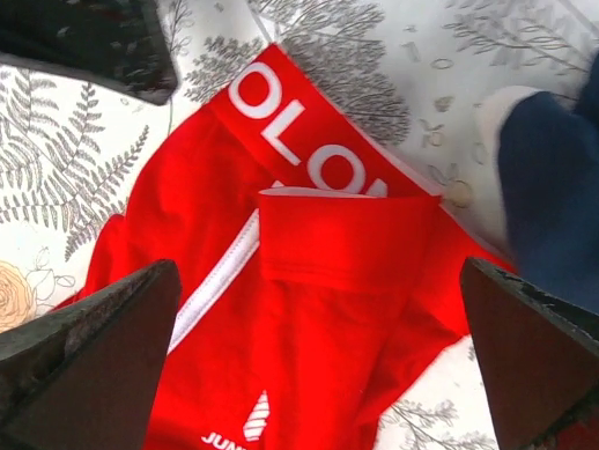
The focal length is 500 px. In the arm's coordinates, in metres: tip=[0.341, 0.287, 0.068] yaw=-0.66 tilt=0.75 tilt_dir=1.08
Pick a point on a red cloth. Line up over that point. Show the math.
Red cloth: at (335, 318)
Going straight down, the gripper lands at: (333, 249)
Error right in the picture ≈ 0.000 m
Error up in the picture ≈ -0.026 m
Picture right, in the arm's axes = (cos(yaw), sin(yaw)) = (cos(-0.66), sin(-0.66)) = (0.790, -0.613)
Picture up, in the arm's axes = (-sin(yaw), cos(yaw)) = (0.613, 0.790)
Move = error right × picture right + error up × picture up = 0.000 × (0.790, -0.613) + (-0.026) × (0.613, 0.790) = (-0.016, -0.021) m
Goal = tip + move = (0.341, 0.287) + (-0.016, -0.021) = (0.325, 0.266) m
Length of the move = √((-0.016)² + (-0.021)²) = 0.026 m
Lined up before moving (within 0.02 m)? 0.026 ≥ 0.02, so no
